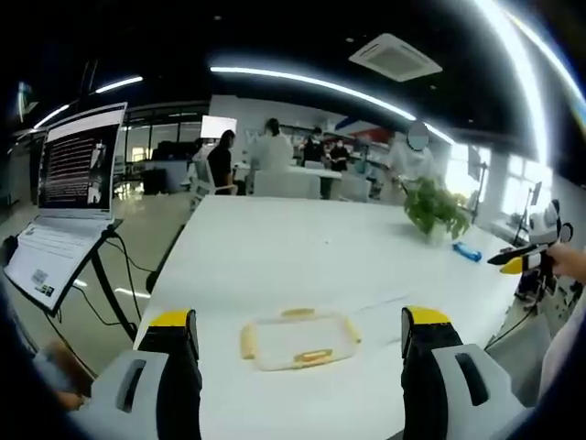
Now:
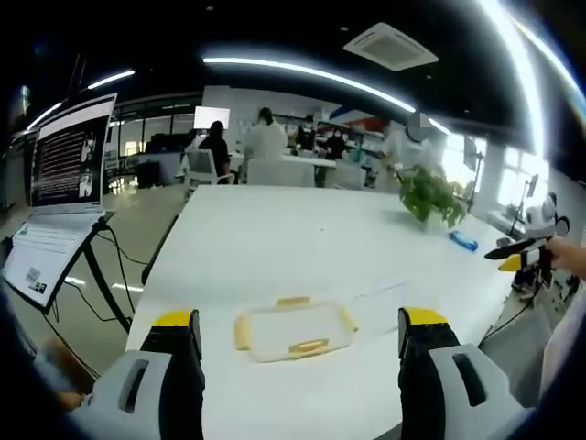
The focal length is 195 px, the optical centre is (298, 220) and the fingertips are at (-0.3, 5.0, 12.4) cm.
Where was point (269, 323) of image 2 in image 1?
[274, 333]
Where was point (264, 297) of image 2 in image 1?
[268, 307]
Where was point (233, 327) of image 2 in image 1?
[238, 337]
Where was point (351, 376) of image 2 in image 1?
[353, 385]
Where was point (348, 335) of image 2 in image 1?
[351, 347]
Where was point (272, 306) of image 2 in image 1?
[277, 317]
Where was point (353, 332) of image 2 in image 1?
[357, 343]
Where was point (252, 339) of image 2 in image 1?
[258, 349]
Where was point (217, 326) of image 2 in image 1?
[222, 335]
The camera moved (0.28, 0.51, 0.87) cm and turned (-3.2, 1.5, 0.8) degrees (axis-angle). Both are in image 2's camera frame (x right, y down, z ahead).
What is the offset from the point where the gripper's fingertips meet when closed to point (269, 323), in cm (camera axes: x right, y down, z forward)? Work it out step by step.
Same point in image 1: (274, 333)
Lens distortion: too large to triangulate
Estimated depth ≈ 29.3 cm
Right of the camera ≈ -4.9 cm
Down from the camera ≈ 17.4 cm
From the fingertips = (right, down, depth) − fingertips = (-4.9, 17.4, 29.3) − (-0.3, 5.0, 12.4) = (-4.6, 12.4, 16.9) cm
Is that point where the fingertips would close? no
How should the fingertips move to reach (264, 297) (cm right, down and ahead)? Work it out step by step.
Same point in image 1: (268, 307)
Lens distortion: small
Corrected for the turn = (268, 307) rotated by (3.2, -1.5, -0.8) degrees = (265, 295)
Disparity in y = 295 − 297 = -2 px, too small to triangulate
Estimated depth ≈ 34.9 cm
Right of the camera ≈ -6.7 cm
Down from the camera ≈ 14.8 cm
From the fingertips = (right, down, depth) − fingertips = (-6.7, 14.8, 34.9) − (-0.3, 5.0, 12.4) = (-6.4, 9.8, 22.5) cm
Is that point where the fingertips would close? no
